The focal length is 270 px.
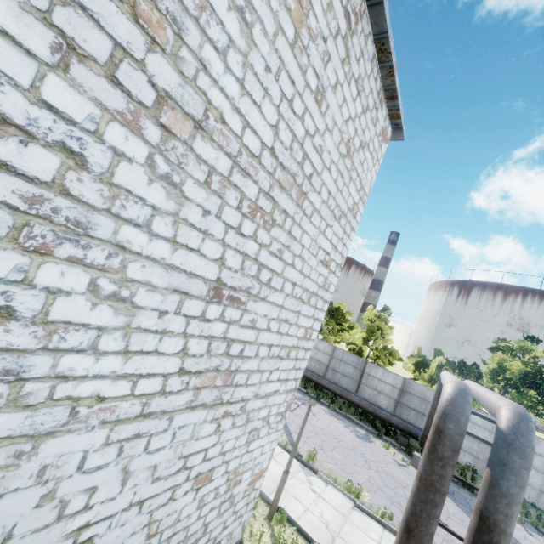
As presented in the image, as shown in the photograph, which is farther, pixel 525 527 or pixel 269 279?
pixel 525 527

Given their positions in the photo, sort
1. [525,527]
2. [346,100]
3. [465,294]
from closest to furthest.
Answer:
[346,100], [525,527], [465,294]

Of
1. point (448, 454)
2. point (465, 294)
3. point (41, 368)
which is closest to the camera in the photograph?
point (41, 368)

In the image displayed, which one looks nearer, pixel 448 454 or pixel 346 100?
pixel 346 100

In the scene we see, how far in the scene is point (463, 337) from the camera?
72250 mm

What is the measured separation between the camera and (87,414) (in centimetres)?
273

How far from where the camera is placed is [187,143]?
2.83 meters

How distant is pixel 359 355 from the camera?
24609 mm

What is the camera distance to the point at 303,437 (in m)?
12.9

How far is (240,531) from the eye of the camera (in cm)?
638

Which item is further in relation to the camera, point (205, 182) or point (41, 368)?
point (205, 182)

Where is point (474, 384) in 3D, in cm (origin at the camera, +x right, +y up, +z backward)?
(827, -460, -1110)

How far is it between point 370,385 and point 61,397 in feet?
74.5

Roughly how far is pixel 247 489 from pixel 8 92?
7496 mm

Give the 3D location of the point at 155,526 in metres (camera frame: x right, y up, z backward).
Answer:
(-1.70, -3.71, -3.96)

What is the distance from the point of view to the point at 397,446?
52.9 feet

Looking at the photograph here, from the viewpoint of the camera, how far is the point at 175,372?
3510 millimetres

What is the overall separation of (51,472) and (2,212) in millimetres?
2444

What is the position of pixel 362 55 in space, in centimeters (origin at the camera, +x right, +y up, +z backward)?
(173, 412, -518)

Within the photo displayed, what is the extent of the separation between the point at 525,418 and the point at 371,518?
21.9 ft

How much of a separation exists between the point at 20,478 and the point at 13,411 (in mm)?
702

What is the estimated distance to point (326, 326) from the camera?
2816 cm

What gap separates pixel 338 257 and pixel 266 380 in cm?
337
